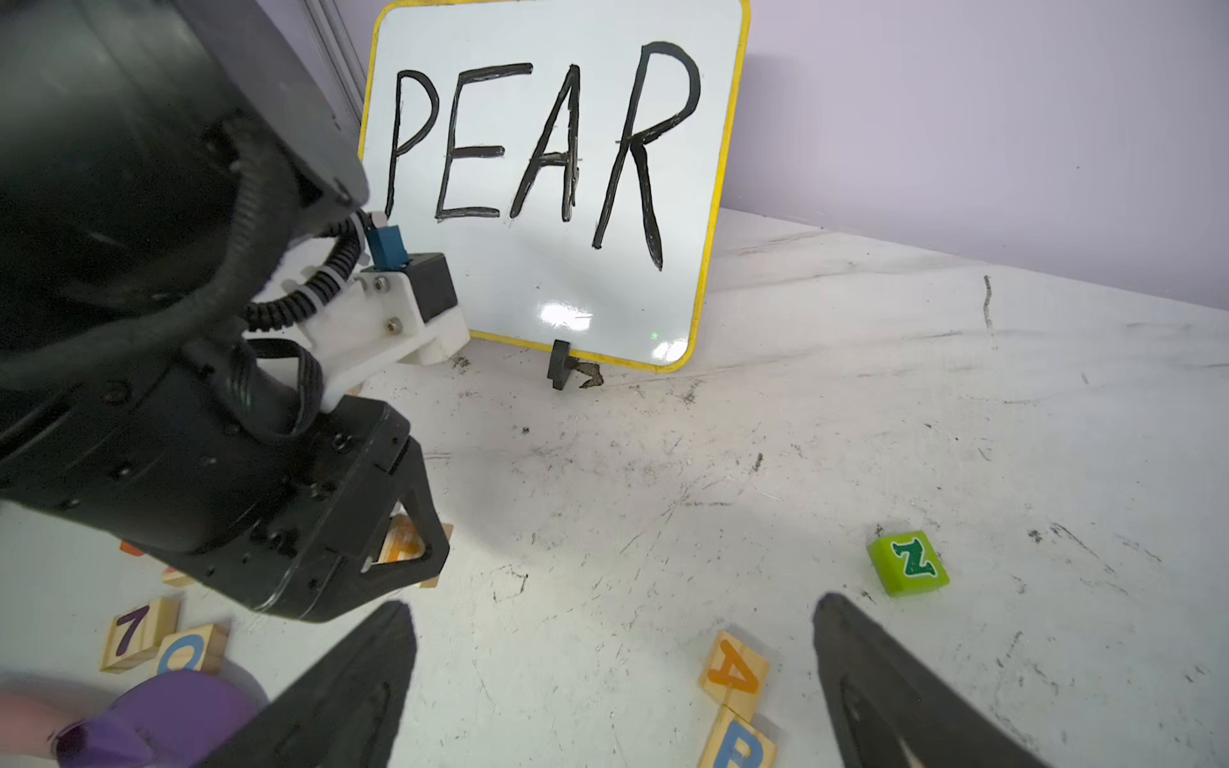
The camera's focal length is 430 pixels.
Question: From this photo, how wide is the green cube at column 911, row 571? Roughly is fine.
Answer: 34 millimeters

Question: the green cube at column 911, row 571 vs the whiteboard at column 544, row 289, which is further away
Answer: The whiteboard

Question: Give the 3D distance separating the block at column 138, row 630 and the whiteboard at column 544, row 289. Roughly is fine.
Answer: 338 millimeters

